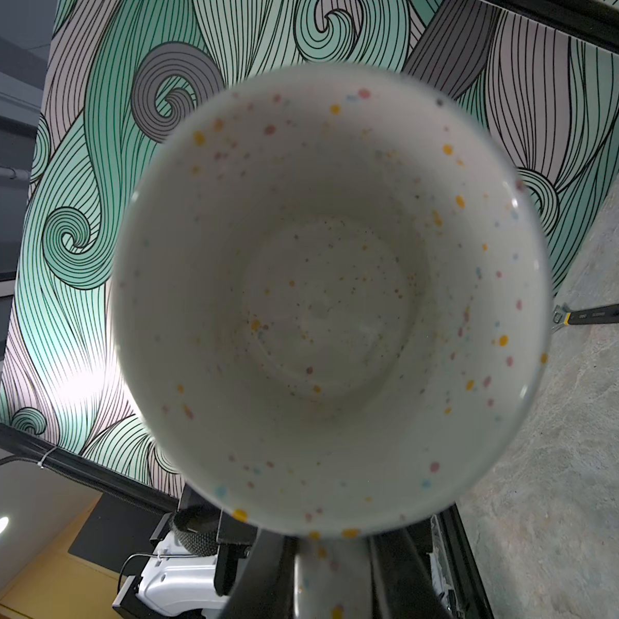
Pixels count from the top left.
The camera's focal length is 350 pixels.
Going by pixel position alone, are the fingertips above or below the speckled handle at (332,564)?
above
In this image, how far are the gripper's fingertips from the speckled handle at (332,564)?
around 1.7 centimetres
